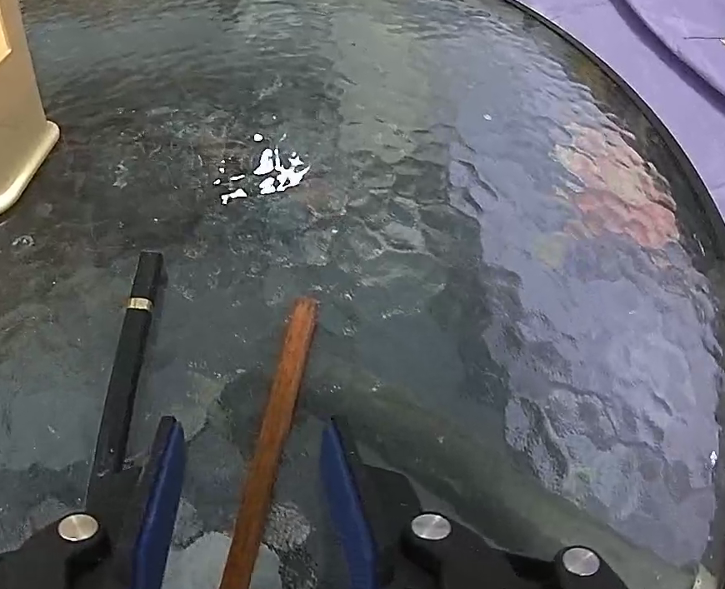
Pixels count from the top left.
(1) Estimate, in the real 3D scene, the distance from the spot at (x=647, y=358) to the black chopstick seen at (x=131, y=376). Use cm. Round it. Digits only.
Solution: 17
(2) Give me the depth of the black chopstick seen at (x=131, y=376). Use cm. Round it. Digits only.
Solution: 13
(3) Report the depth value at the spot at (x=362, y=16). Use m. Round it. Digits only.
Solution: 0.31
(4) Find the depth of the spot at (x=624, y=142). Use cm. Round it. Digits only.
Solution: 25
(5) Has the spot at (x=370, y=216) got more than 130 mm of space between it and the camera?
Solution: Yes
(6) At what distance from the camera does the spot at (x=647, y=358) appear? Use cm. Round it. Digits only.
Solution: 17
